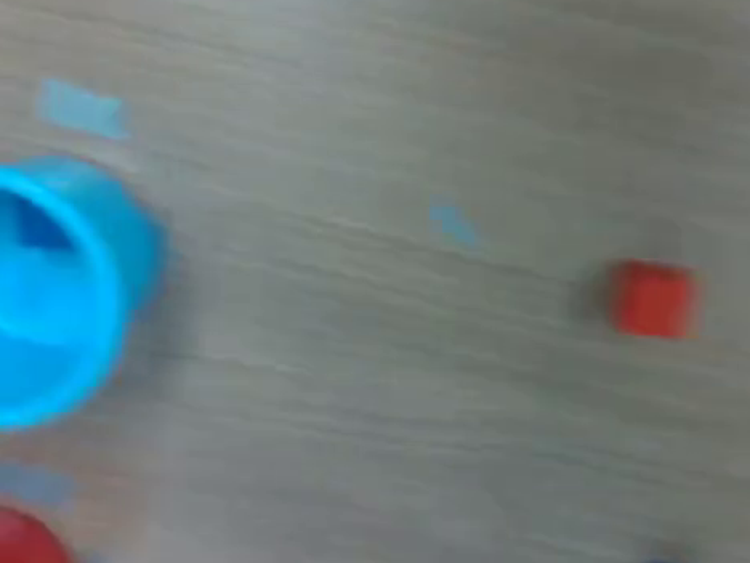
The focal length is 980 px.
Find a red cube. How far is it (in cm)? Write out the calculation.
Pixel: (656, 292)
Edges: (649, 336), (658, 263)
Size in pixels = sqrt((658 - 649)^2 + (336 - 263)^2) = 74 px
Actual size ≈ 3.2 cm
Depth = focal length * actual size / size in pixels = 980 * 3.2 / 74 = 42.4 cm
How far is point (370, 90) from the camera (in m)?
0.397
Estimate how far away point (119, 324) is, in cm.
35.8
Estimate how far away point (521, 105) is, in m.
0.398
